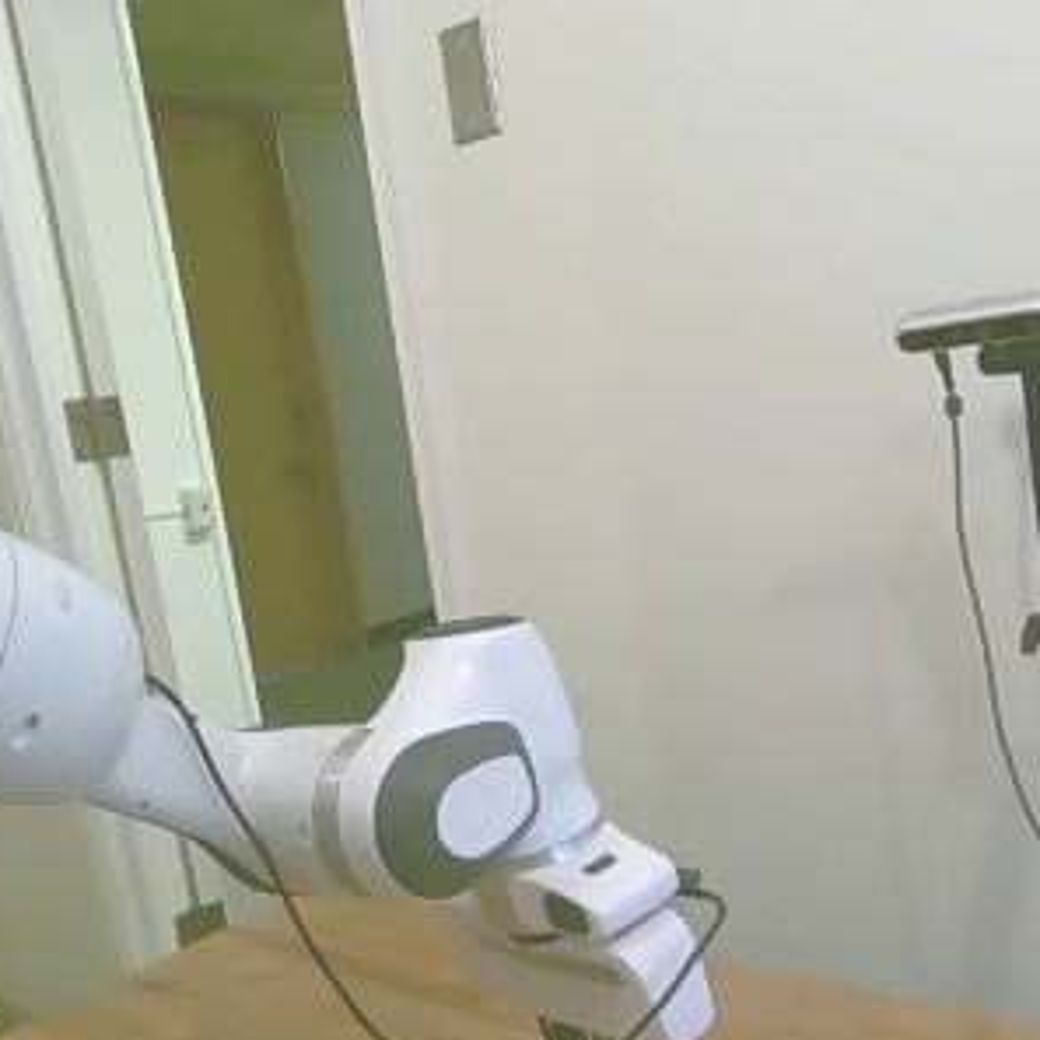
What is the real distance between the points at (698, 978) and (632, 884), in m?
0.066
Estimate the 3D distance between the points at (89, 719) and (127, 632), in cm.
4.3
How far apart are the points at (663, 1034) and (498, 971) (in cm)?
15.0
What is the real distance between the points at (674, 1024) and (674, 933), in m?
0.049
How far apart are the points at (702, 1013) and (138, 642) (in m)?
0.372
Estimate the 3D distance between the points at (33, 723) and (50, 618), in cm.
4.1
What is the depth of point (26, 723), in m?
0.534
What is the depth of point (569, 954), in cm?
80.8
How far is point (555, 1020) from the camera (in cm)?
86.0
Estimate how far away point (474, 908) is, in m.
0.868
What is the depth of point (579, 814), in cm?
78.3
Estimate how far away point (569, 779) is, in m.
0.781
